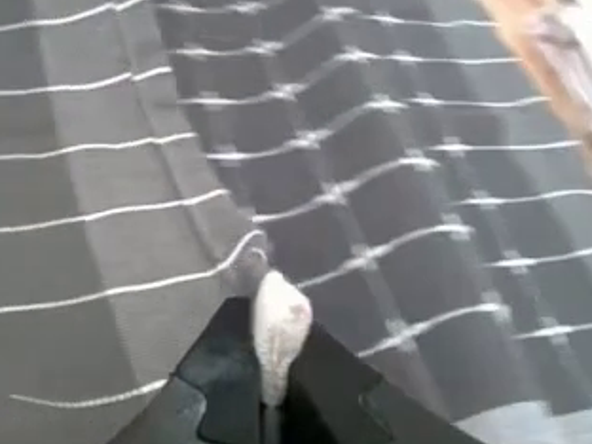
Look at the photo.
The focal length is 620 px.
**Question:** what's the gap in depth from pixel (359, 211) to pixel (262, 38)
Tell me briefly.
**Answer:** About 50mm.

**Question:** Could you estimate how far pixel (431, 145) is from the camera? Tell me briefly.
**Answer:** Maybe 286mm.

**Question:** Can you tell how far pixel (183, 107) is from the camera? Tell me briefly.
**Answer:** I'd say 247mm.

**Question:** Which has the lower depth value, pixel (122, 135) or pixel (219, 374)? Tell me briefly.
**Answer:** That would be pixel (219, 374).

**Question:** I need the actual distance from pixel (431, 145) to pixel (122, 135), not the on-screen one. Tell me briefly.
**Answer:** Roughly 139mm.

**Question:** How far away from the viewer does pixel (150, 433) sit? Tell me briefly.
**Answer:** About 59mm from the camera.

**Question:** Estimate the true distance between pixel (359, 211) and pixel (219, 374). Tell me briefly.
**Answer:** It comes to 176mm.

